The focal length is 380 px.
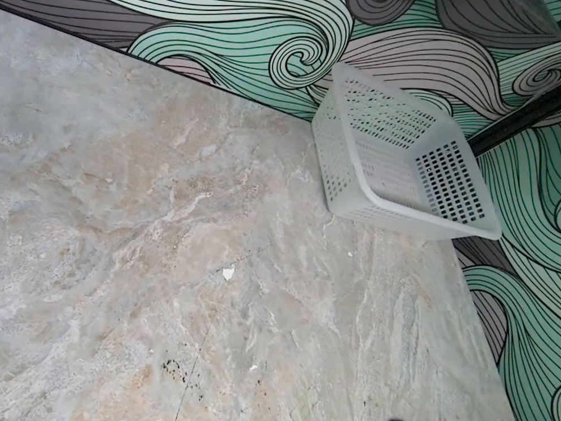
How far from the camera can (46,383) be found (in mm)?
316

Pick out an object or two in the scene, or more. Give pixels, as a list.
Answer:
- basket (409, 215)

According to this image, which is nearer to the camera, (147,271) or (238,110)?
(147,271)

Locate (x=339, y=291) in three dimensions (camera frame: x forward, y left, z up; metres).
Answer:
(0.618, -0.082, -0.117)

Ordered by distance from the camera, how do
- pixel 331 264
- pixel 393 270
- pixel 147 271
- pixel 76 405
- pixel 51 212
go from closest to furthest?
pixel 76 405 < pixel 51 212 < pixel 147 271 < pixel 331 264 < pixel 393 270

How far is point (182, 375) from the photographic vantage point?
40.4 cm

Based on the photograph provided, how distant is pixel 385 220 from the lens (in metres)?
0.676

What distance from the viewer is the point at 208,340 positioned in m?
0.441

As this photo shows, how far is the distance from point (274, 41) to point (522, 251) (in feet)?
2.094

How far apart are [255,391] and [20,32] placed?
0.523m

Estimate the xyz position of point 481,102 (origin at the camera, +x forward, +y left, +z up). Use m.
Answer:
(0.869, -0.381, 0.200)

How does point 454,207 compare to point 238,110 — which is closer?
point 238,110

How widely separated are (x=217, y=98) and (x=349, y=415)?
0.479m

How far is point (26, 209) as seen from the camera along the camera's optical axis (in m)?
0.364

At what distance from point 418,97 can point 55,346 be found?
751 mm

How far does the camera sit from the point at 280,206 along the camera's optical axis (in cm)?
61.6

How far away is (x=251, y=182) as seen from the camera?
0.598 meters

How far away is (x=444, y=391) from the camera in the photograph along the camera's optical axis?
676 mm
